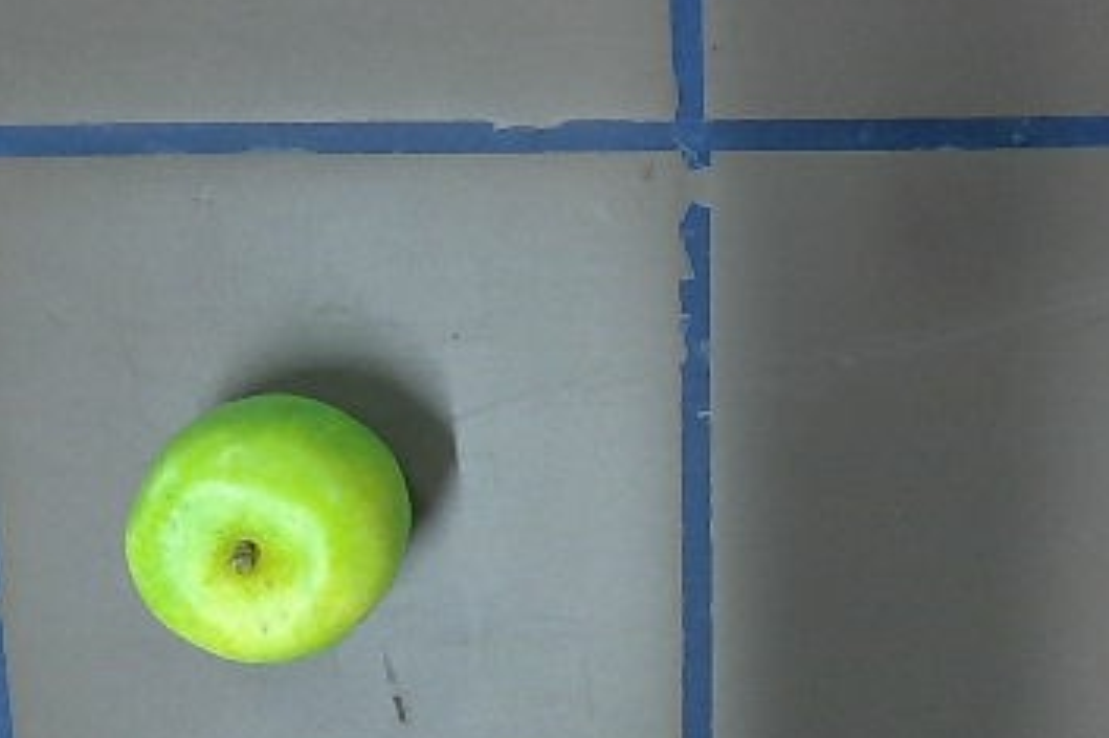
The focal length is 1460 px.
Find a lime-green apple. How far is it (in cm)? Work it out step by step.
Location: (265, 541)
Edge pixels: (207, 651), (329, 406)
Size in the image = √((329 − 207)² + (651 − 406)²) = 274 px
Real size ≈ 8.0 cm
Distance = focal length × real size ÷ size in the image = 1460 × 8.0 ÷ 274 = 42.6 cm
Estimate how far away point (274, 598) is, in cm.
42.5
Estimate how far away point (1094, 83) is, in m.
0.460
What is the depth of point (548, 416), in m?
0.480
